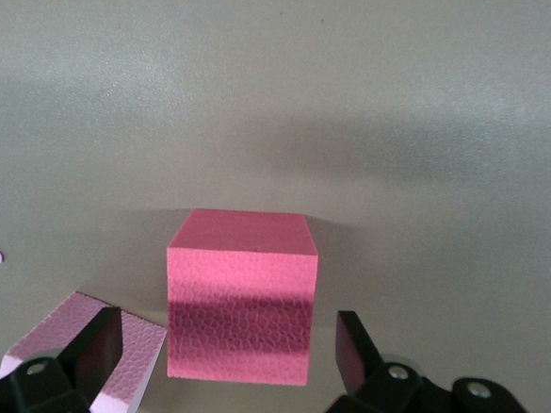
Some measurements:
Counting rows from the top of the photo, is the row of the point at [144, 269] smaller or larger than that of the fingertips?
Smaller.

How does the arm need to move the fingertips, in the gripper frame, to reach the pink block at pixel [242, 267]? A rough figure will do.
Right: 6 millimetres / up: 33 millimetres / back: 13 millimetres.

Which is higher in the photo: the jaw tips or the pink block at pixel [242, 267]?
The pink block at pixel [242, 267].

